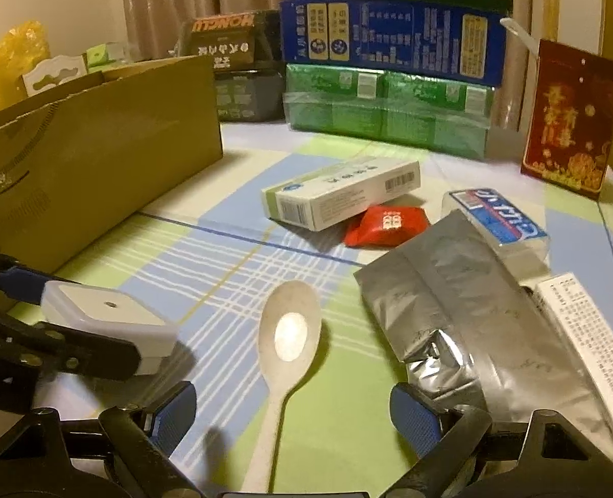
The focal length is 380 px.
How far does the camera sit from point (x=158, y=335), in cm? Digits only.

16.7

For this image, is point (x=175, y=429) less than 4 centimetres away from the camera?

No

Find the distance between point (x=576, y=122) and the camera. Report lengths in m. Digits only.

0.324

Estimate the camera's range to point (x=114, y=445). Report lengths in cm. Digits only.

6.6

